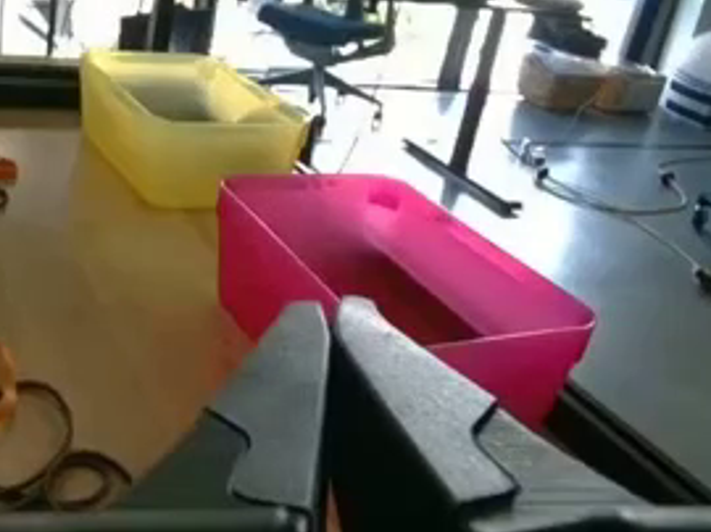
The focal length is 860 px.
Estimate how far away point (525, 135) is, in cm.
415.0
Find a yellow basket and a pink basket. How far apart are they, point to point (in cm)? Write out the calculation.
Yellow basket: at (169, 125), depth ~ 56.3 cm
Pink basket: at (327, 238), depth ~ 52.7 cm
Offset in the image plane ~ 12.4 cm
Depth offset = 56.3 - 52.7 = 3.6 cm
Distance = sqrt(offset in the image plane**2 + depth offset**2) = sqrt(12.4**2 + 3.6**2) = 12.9 cm
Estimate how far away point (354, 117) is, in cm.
375.7
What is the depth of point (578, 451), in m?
0.407
